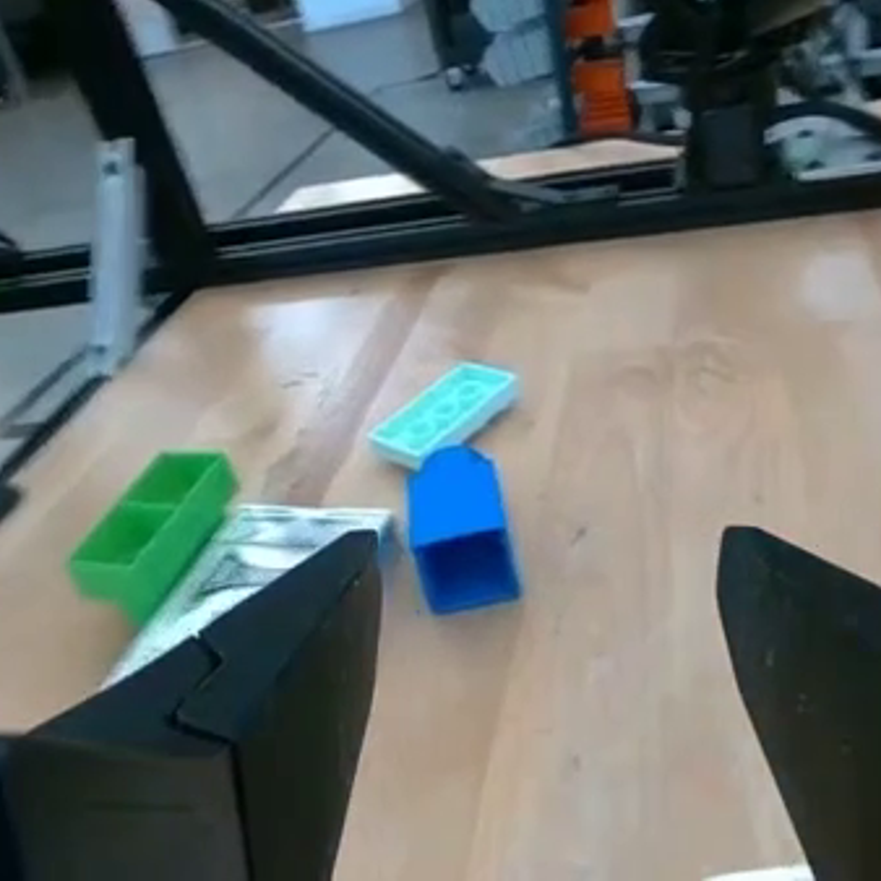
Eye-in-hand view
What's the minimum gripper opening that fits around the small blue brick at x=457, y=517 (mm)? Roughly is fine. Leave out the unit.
31
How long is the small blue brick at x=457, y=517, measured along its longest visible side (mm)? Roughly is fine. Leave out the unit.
57
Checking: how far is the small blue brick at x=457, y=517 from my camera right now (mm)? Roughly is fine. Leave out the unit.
270
